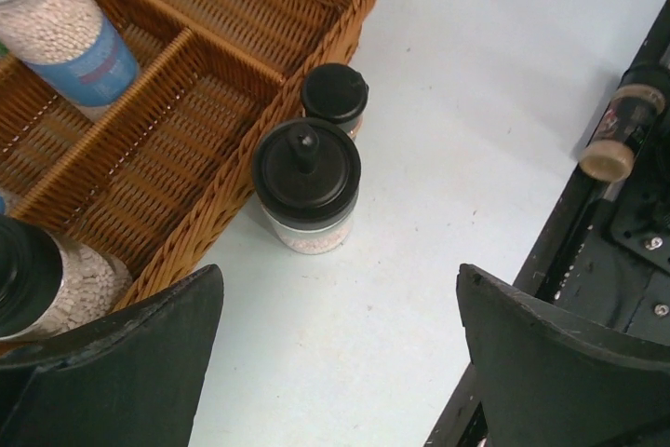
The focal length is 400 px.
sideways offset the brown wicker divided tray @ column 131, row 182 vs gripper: left: 169 mm
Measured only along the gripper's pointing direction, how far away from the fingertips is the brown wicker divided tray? 151 mm
